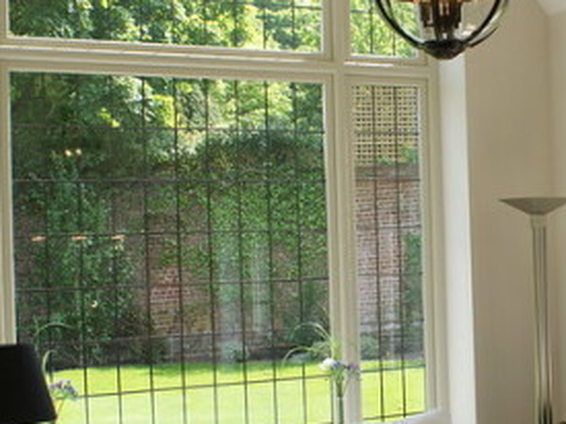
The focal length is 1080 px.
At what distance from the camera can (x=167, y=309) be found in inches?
212

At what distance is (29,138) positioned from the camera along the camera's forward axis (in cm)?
515

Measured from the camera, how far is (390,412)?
5824 mm

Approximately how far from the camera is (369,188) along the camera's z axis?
5830 millimetres

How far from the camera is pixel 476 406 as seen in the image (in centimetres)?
569

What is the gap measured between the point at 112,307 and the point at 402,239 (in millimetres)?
1636

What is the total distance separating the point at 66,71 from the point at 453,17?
10.1 feet

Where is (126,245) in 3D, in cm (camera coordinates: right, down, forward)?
(-76, 17, 532)

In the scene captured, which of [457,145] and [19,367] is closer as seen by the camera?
[19,367]

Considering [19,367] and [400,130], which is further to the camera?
[400,130]

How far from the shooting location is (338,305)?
18.7ft

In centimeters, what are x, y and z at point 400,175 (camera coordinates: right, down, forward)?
(65, -20, 592)

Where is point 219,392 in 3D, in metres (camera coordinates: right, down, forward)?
(-0.32, 0.91, 5.49)

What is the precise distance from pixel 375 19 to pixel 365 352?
1.81m

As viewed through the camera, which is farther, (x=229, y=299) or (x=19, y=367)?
(x=229, y=299)

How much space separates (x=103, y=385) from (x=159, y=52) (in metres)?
1.64

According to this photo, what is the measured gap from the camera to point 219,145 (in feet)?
18.1

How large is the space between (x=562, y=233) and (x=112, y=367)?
255 cm

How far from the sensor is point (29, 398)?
3845 mm

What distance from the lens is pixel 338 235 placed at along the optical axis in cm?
572

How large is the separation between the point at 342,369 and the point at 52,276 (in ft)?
5.02
